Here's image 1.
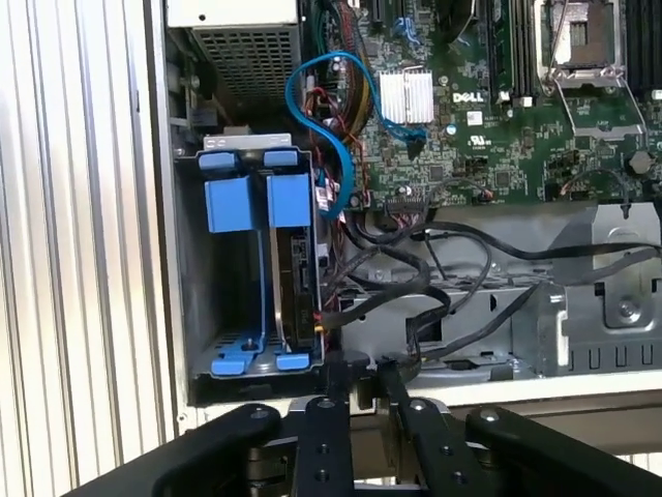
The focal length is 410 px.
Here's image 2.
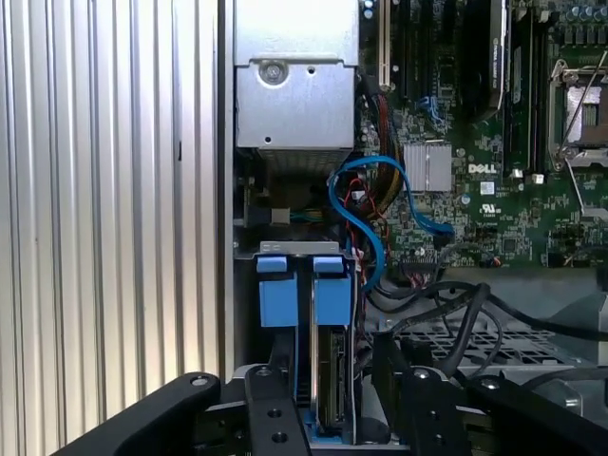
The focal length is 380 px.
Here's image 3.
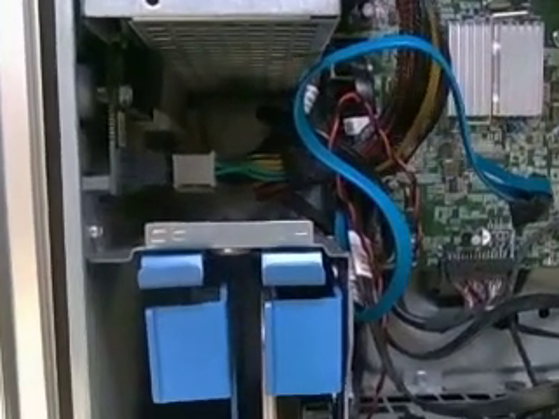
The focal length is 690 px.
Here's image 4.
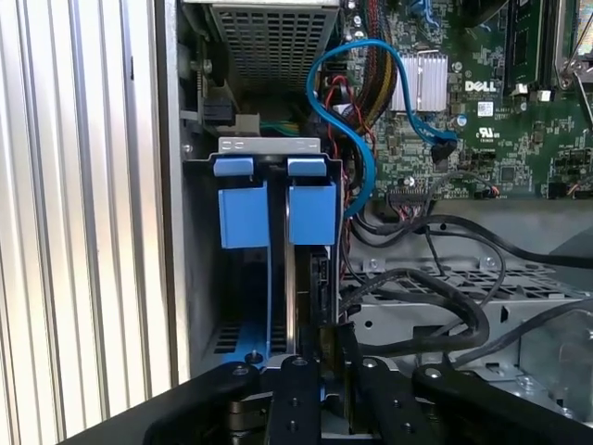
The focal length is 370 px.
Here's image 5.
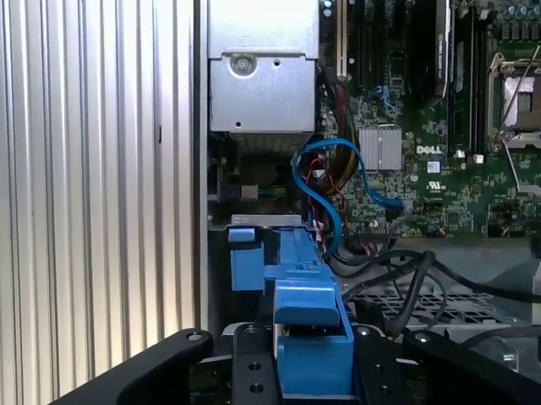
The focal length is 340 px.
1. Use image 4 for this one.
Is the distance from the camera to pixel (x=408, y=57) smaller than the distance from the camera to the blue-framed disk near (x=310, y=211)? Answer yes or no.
no
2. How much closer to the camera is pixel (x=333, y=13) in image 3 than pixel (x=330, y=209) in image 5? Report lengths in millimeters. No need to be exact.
72 mm
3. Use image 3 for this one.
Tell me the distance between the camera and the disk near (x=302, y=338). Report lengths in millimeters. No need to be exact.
183 mm
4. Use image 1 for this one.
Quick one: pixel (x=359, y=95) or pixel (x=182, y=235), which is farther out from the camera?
pixel (x=359, y=95)
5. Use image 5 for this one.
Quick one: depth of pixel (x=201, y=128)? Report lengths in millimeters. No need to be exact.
197 mm
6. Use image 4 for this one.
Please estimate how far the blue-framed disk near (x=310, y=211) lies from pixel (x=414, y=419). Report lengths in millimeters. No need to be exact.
100 mm
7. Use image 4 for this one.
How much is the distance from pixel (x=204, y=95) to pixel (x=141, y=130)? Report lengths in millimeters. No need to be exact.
155 mm
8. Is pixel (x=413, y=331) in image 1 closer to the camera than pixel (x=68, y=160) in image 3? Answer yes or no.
no
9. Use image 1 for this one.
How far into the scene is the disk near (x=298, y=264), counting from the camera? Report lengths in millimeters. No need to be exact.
216 mm
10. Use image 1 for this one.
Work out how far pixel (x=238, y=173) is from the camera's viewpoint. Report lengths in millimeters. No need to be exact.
211 mm
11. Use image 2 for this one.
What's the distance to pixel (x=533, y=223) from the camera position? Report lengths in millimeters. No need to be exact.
352 mm
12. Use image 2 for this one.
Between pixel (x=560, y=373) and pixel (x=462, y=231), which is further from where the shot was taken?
pixel (x=462, y=231)
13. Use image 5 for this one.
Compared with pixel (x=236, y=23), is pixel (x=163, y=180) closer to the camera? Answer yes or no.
no
